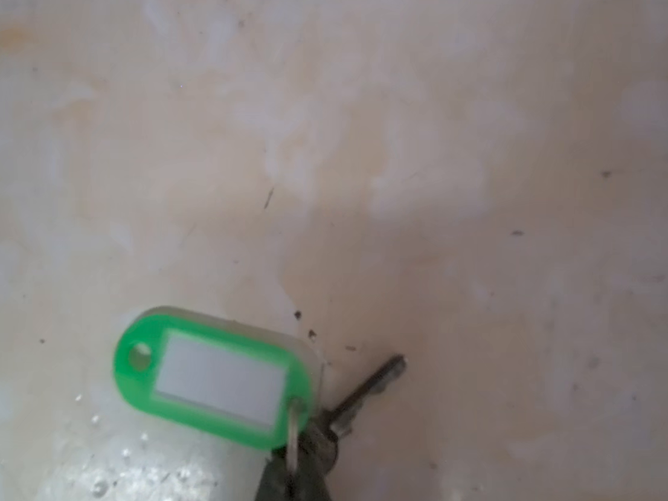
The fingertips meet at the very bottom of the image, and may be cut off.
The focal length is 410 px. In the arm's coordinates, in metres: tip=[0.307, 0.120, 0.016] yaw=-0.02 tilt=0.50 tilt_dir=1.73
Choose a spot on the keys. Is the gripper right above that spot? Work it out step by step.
Keys: pixel (219, 388)
Where the gripper would land: (288, 482)
Offset right in the picture ~ -0.017 m
Offset up in the picture ~ 0.022 m
Picture right, in the arm's axes = (cos(yaw), sin(yaw)) = (cos(-0.02), sin(-0.02)) = (1.000, -0.020)
Picture up, in the arm's axes = (-sin(yaw), cos(yaw)) = (0.020, 1.000)
Move = offset right * picture right + offset up * picture up = -0.017 * (1.000, -0.020) + 0.022 * (0.020, 1.000) = (-0.017, 0.022) m
New position = tip + move = (0.307, 0.120) + (-0.017, 0.022) = (0.290, 0.142) m
Length of the move = sqrt((-0.017)**2 + 0.022**2) = 0.028 m
Lined up (within 0.02 m)? 0.028 >= 0.02, so no
